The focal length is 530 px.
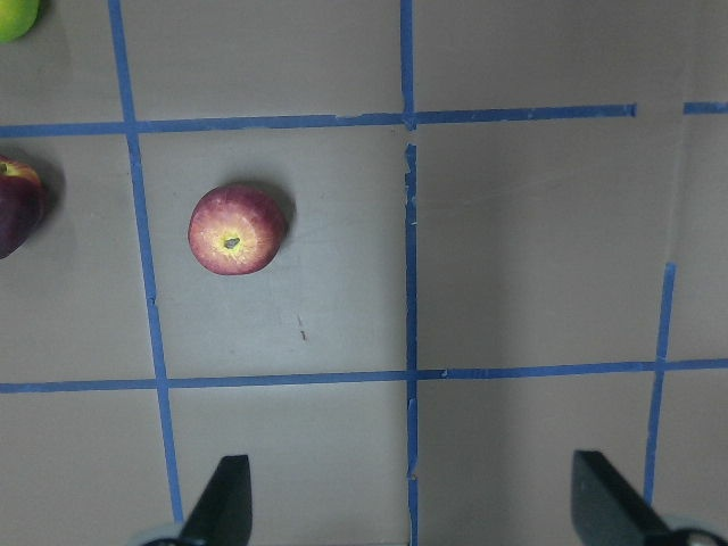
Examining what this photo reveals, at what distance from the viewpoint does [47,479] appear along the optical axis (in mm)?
530

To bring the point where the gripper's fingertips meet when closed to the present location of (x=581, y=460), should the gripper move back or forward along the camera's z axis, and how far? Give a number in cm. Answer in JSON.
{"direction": "back", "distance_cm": 2.2}

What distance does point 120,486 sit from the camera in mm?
532

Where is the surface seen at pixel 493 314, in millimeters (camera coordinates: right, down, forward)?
(118, 37, 494)

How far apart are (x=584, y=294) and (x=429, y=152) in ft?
0.640

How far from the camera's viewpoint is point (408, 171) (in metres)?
0.462

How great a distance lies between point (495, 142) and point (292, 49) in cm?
18.8

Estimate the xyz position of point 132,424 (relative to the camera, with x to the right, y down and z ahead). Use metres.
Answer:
(-0.230, 0.147, 0.517)

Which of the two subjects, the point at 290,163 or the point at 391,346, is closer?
the point at 290,163

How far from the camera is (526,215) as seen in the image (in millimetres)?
472

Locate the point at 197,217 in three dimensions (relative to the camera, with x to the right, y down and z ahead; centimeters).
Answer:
(-13.2, -4.5, 41.0)

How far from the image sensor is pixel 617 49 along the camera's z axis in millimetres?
440

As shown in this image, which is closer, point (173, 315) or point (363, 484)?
point (173, 315)

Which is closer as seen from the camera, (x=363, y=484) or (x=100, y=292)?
(x=100, y=292)

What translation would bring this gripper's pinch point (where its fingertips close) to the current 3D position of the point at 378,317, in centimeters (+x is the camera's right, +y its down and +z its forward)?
(-0.2, -1.7, 33.4)

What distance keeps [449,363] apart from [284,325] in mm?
161

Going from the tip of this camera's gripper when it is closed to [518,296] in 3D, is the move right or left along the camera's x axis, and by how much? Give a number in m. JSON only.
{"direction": "right", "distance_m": 0.128}

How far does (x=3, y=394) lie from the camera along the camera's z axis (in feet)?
1.667

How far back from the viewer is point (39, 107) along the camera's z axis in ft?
1.468

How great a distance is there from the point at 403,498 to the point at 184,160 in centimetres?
39.0

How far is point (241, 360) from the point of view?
1.648 ft

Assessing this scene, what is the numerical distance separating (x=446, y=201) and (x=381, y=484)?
29.0 cm

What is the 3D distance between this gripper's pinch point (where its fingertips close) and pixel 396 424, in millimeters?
371

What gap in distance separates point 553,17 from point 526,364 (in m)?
0.307

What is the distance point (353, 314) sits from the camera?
1.618 ft
